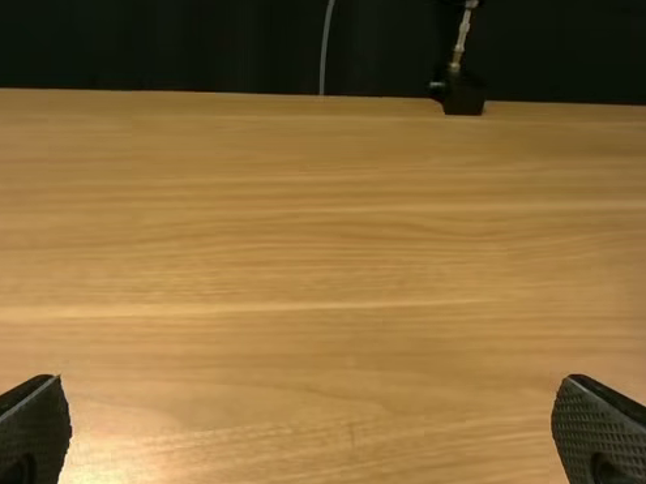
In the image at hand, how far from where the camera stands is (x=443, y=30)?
0.628 meters

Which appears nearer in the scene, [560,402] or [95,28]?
[560,402]

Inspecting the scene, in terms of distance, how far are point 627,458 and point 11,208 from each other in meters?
0.409

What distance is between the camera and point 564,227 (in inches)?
16.60

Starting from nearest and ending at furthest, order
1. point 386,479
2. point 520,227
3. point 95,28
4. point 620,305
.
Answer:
point 386,479 → point 620,305 → point 520,227 → point 95,28

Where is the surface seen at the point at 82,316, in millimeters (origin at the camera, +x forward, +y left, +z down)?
(293, 140, 43)

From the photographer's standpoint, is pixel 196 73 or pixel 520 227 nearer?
pixel 520 227

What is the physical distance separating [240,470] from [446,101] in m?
0.476

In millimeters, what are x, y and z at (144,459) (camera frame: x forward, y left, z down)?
(230, 81, 99)

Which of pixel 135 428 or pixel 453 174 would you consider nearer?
pixel 135 428

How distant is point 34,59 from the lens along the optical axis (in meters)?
0.594

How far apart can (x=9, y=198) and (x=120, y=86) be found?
0.294 m

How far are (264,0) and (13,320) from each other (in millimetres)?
459

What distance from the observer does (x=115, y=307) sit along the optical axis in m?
0.301

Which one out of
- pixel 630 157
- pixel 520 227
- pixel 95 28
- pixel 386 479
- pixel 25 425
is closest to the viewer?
pixel 25 425

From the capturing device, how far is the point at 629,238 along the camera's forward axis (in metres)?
0.418

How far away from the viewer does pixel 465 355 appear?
300 millimetres

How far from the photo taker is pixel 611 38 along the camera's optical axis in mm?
690

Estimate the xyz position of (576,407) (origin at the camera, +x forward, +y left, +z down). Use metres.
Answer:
(0.078, -0.038, 0.025)

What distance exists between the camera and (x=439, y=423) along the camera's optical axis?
0.262 meters

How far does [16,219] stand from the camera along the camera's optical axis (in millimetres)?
358

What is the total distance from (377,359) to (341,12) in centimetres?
46.3

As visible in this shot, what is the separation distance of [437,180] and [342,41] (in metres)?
0.261
